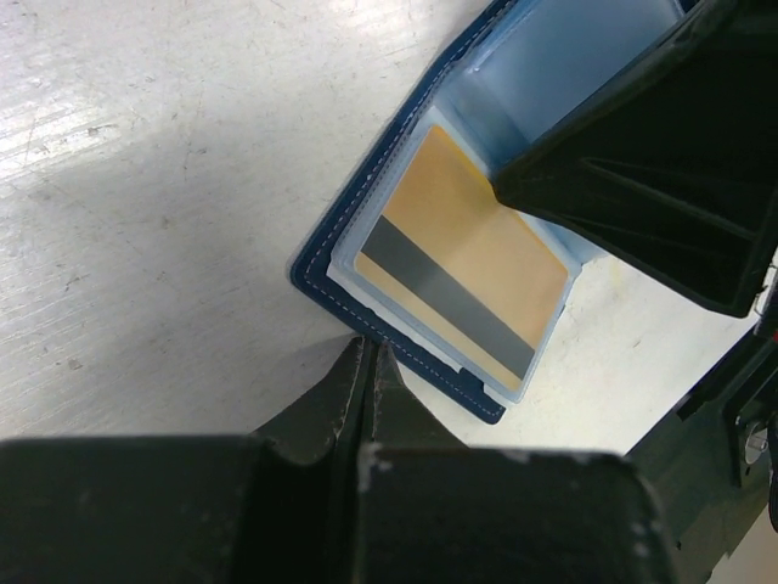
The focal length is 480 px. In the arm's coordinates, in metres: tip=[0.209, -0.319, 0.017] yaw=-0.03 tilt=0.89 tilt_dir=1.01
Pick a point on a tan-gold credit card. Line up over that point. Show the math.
Tan-gold credit card: at (455, 256)
Where the gripper would land: (363, 349)
Gap right in the image ≈ 0.028 m
Gap up in the image ≈ 0.030 m
Image right, in the arm's axes = (cos(yaw), sin(yaw)) = (cos(-0.03), sin(-0.03)) = (1.000, -0.030)
Image up, in the arm's axes = (-sin(yaw), cos(yaw)) = (0.030, 1.000)
Move = gap right * image right + gap up * image up = 0.028 * (1.000, -0.030) + 0.030 * (0.030, 1.000) = (0.029, 0.029) m
Target = tip + move = (0.209, -0.319) + (0.029, 0.029) = (0.238, -0.290) m
Length of the move = sqrt(0.029^2 + 0.029^2) = 0.041 m
Lined up before moving (within 0.02 m)? 0.041 >= 0.02, so no
